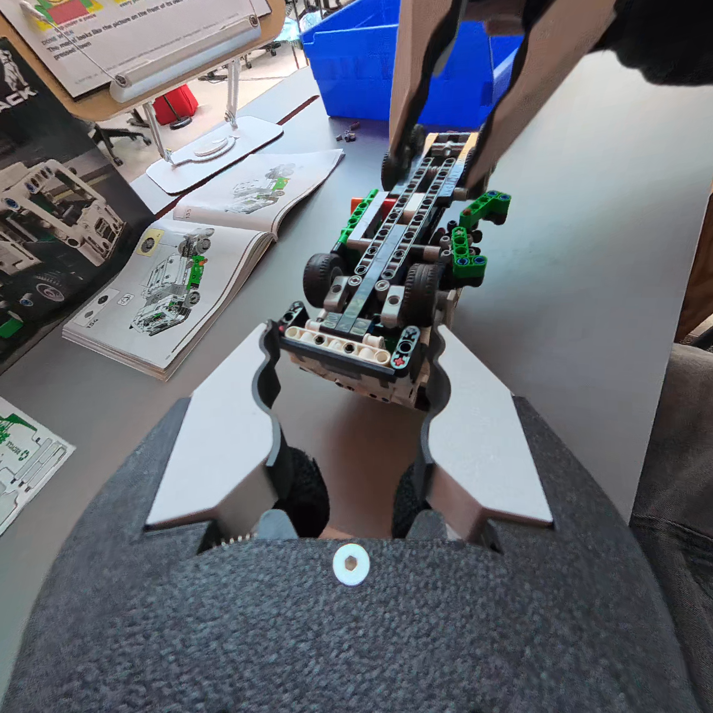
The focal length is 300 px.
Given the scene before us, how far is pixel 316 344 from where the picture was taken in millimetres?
141

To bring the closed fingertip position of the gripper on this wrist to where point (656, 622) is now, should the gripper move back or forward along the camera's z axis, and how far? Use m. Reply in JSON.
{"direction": "back", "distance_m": 0.106}

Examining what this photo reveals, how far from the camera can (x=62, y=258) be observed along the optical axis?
0.329 metres

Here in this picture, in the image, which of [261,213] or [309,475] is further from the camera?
[261,213]

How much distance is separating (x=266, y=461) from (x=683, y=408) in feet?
1.291

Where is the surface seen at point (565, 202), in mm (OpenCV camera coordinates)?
(199, -147, 285)

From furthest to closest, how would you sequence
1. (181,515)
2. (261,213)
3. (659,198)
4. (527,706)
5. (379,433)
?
(261,213) → (659,198) → (379,433) → (181,515) → (527,706)

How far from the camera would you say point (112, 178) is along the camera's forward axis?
34.7 centimetres

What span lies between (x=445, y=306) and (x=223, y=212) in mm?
331

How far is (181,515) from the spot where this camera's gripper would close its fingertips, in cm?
10.9

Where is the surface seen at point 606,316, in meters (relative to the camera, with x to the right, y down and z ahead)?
(0.179, -0.029, 0.214)

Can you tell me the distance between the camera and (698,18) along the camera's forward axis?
0.169 m

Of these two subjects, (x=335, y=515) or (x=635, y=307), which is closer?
(x=335, y=515)

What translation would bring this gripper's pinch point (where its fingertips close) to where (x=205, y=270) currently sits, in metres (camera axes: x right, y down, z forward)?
(-0.164, -0.079, 0.172)

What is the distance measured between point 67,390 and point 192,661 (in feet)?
1.154

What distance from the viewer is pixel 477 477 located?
6.8 centimetres

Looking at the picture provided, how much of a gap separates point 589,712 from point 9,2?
61.6 cm

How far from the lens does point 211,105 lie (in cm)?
319.9

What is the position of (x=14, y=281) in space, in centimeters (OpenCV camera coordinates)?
(-34.7, -7.6, 30.4)

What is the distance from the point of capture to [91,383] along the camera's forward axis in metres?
0.282

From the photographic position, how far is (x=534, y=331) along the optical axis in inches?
8.64

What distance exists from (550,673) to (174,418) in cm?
9.1

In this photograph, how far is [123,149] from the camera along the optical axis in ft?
9.585

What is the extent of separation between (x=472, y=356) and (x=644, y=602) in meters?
0.073

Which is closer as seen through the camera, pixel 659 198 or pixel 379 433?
pixel 379 433

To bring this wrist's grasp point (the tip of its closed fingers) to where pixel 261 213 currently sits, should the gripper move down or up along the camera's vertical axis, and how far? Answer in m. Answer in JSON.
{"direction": "up", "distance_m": 0.154}

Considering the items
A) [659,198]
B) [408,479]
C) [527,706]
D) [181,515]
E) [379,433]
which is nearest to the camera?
[527,706]
